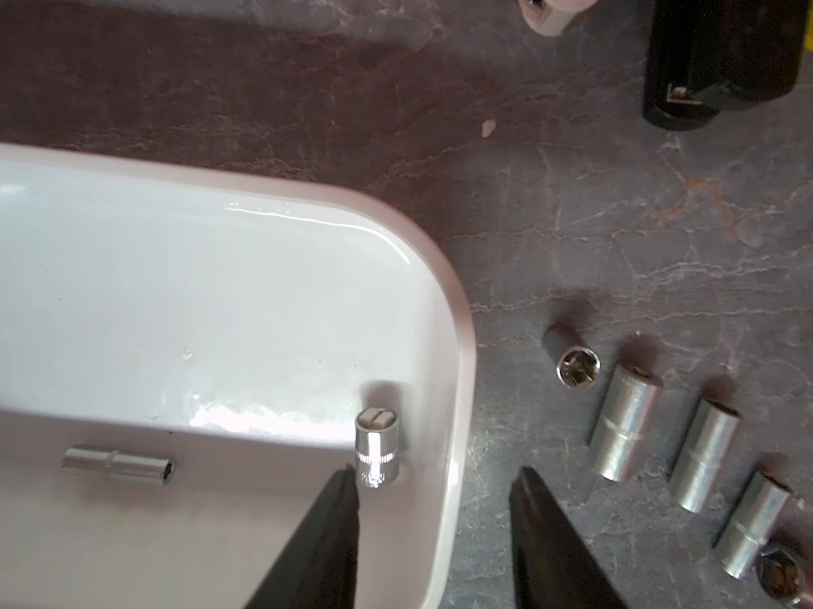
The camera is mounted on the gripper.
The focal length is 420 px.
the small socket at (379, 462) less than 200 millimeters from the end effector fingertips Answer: Yes.
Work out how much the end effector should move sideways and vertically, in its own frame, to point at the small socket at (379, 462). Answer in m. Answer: 0.023 meters to the left, 0.077 meters down.
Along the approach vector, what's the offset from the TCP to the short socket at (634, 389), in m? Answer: Around 0.079 meters.
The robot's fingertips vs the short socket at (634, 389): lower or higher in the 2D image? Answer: Lower.
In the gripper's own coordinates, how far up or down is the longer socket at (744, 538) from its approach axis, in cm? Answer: 11.7 centimeters down.
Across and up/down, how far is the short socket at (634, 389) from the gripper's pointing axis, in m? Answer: 0.089 meters to the right, 0.042 meters down.
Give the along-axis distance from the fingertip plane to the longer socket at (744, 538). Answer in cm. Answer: Around 6.5 centimeters.
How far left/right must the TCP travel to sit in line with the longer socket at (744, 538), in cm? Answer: 15.1 centimeters to the right.
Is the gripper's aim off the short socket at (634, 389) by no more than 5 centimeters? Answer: No.
